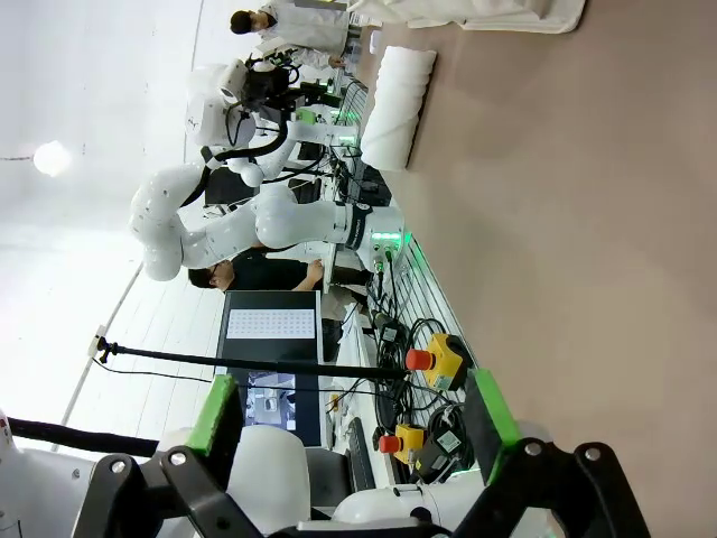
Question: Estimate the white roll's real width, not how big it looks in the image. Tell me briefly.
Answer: 0.075 metres, roughly.

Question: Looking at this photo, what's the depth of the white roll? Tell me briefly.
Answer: Somewhere near 0.597 metres.

